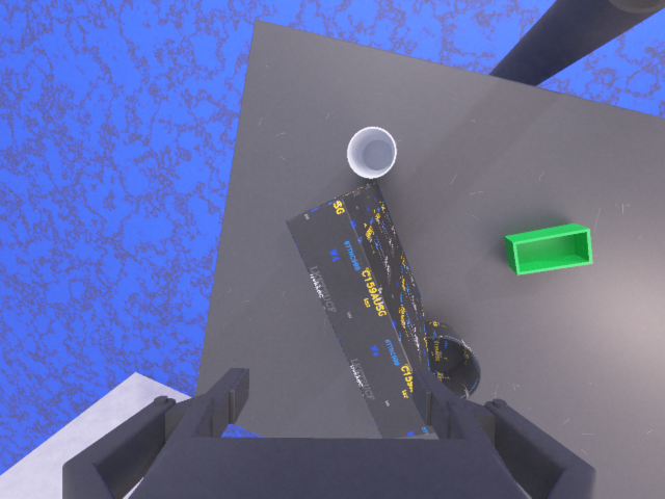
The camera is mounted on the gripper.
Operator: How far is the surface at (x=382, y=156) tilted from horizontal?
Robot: 0 deg
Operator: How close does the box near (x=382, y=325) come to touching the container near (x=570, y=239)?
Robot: 13 cm
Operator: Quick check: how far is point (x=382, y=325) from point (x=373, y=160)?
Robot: 27 cm
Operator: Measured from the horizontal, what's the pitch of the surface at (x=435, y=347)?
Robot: 0 deg
